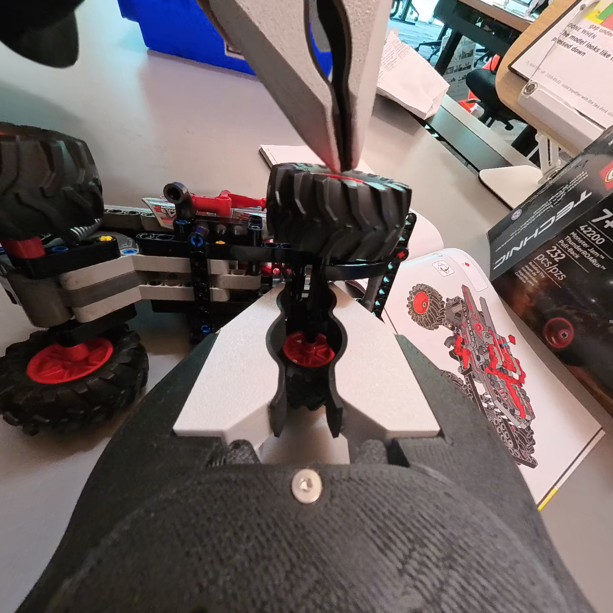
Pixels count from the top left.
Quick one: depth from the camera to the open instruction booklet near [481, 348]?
0.210 meters
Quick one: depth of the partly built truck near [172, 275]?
0.136 meters
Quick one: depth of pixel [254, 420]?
0.067 meters
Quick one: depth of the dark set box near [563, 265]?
0.205 meters
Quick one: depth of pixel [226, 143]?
0.290 meters
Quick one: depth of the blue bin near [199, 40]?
0.359 meters
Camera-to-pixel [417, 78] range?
0.422 meters
